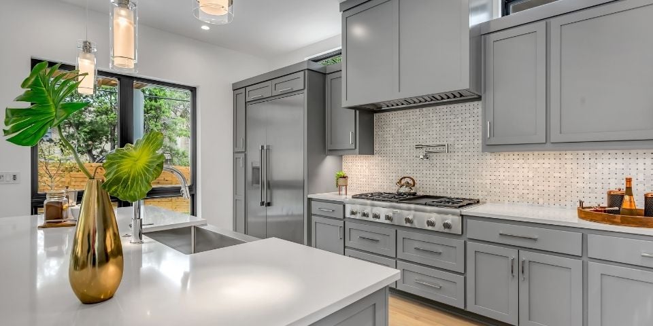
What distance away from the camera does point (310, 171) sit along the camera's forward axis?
3711 mm

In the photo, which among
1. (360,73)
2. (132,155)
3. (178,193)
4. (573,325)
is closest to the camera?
(132,155)

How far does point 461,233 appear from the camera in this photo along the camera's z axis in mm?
2543

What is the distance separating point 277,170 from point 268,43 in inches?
69.8

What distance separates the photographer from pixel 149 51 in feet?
12.9

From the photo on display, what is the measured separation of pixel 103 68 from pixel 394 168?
330cm

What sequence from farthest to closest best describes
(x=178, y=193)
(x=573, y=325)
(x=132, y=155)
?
(x=178, y=193) > (x=573, y=325) > (x=132, y=155)

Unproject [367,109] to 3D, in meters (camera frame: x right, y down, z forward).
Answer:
(0.44, -0.57, 3.56)

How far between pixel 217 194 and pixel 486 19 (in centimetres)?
372

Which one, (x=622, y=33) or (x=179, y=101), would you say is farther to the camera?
(x=179, y=101)

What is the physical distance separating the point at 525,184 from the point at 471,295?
3.33 feet

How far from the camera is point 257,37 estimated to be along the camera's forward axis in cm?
429

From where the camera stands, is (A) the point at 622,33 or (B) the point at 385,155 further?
(B) the point at 385,155

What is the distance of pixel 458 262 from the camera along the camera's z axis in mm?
2562

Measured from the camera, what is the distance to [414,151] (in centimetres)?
344

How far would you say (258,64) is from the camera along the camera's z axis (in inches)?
200

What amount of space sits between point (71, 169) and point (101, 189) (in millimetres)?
3339

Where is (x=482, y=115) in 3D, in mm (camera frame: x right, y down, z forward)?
(1254, -380, 2699)

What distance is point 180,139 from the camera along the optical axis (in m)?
4.40

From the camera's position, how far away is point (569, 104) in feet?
7.54

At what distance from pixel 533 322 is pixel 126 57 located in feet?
9.38

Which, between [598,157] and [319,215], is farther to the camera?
[319,215]

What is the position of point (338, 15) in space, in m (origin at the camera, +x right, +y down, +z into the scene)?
(0.13, -1.62, 3.70)
